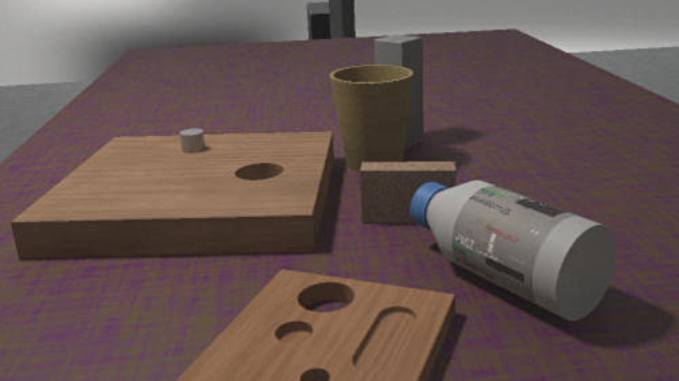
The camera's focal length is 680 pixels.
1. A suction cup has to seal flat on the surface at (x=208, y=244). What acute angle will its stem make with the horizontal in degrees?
roughly 0°
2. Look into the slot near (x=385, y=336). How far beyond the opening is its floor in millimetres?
roughly 3 mm
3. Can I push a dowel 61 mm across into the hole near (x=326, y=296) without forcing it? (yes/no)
no
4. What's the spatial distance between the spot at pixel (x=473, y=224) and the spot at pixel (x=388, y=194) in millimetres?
roughly 104 mm
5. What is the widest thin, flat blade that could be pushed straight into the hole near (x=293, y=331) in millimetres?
roughly 19 mm
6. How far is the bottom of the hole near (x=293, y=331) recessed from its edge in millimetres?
roughly 5 mm
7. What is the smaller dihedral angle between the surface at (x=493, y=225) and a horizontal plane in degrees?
roughly 49°
